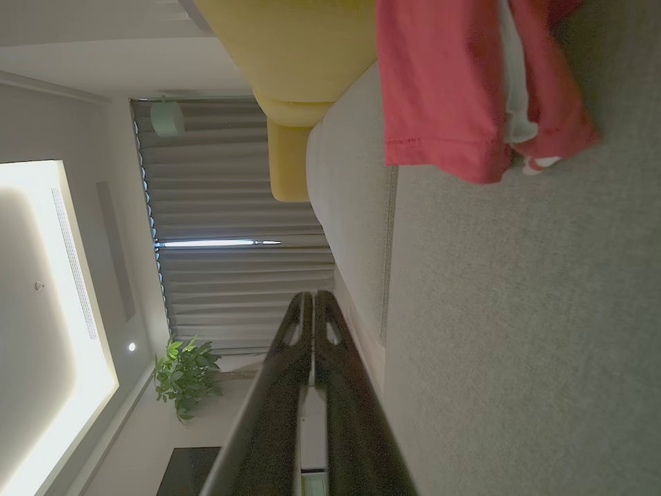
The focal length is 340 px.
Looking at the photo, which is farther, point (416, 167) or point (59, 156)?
point (59, 156)

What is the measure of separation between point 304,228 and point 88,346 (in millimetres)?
2433

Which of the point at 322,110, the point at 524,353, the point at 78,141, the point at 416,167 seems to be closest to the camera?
the point at 524,353

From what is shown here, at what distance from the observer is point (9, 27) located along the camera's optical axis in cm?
147.0

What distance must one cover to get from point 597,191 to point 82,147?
373.4 cm

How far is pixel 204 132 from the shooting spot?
136.00 inches

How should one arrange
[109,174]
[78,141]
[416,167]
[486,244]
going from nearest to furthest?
[486,244] < [416,167] < [78,141] < [109,174]

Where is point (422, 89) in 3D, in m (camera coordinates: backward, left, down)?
(-0.192, -0.049, -0.085)

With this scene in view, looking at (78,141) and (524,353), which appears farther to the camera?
(78,141)

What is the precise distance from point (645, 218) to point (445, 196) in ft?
0.472

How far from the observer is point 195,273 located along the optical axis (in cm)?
385.9

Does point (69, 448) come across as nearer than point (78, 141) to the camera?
Yes

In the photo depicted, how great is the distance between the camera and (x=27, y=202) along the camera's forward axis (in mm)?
2363

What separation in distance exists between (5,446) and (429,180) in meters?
3.156

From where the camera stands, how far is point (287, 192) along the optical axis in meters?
2.845

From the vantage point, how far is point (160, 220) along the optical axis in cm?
366.0

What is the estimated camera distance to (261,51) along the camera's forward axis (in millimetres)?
709

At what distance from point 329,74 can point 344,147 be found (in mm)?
204

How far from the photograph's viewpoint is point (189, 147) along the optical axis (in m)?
3.476

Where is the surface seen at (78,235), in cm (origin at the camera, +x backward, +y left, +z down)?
(-280.9, 219.6, -11.1)

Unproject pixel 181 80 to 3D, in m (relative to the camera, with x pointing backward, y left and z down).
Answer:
(-2.531, 1.107, -1.244)

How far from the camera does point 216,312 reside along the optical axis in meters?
4.016

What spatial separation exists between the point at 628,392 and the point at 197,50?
2.154 meters
